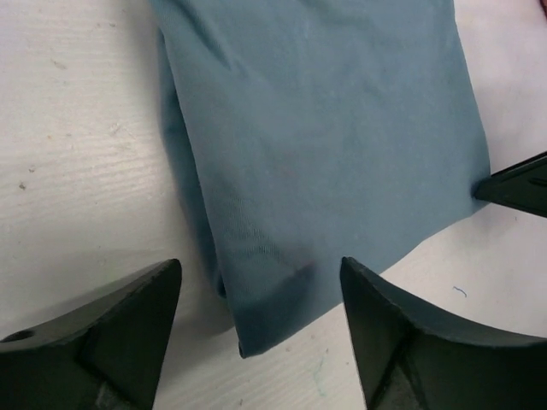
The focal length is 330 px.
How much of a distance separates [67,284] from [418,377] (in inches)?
4.93

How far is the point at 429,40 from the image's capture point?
0.248 metres

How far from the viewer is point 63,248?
0.416 feet

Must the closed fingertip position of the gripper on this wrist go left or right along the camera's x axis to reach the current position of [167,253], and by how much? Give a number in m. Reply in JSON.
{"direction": "left", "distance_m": 0.042}

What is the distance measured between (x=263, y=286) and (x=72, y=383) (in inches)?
3.86

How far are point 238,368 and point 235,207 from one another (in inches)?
3.23

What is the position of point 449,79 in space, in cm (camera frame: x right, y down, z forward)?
(13.4, -10.1, 26.0)

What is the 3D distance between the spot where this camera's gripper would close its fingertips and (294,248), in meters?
0.028

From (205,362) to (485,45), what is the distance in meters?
0.380

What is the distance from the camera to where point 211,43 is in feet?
0.481

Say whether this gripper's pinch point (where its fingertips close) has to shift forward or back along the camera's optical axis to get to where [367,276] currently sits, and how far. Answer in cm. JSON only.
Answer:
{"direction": "back", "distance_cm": 3.1}

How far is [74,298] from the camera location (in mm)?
128

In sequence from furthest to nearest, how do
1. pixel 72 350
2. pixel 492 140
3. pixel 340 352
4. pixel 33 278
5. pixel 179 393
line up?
pixel 492 140 → pixel 340 352 → pixel 179 393 → pixel 33 278 → pixel 72 350

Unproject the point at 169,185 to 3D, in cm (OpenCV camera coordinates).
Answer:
(-4.9, -1.0, 15.0)

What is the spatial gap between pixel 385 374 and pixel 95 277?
0.369 feet

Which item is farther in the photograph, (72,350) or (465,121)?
(465,121)

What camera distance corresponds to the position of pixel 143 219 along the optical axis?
144 mm

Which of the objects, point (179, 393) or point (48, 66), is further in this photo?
point (179, 393)

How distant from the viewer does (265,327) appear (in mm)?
159

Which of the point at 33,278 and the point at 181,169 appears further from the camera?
the point at 181,169

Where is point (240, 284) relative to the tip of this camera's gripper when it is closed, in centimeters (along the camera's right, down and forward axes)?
(-0.9, 1.1, 0.4)

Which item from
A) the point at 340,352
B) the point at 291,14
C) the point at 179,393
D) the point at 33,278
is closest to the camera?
the point at 33,278

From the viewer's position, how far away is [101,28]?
137 mm

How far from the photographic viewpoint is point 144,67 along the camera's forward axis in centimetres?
14.6

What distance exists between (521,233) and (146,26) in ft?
1.341

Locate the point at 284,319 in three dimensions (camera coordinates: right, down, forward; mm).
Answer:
(3, 56, 166)

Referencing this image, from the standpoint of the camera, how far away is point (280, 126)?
0.557ft
